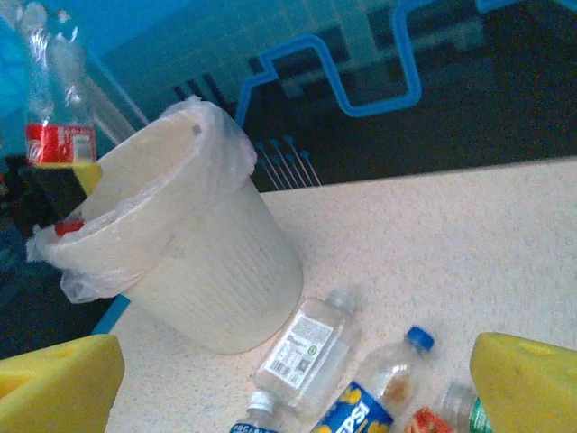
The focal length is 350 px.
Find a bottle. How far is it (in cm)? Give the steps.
Position in the image: (381, 390)
Opposite edges: (357, 373), (404, 407)
Span in the image = sqrt((404 - 357)**2 + (407 - 373)**2) = 58 px
True span ~ 6.1 cm
Distance from the camera = focal length * true span / span in the image = 350 * 6.1 / 58 = 36.8 cm
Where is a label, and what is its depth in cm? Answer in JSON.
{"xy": [355, 414], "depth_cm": 35.2}
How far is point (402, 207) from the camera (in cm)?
60.4
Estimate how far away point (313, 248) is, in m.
0.632
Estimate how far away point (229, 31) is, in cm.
56.9
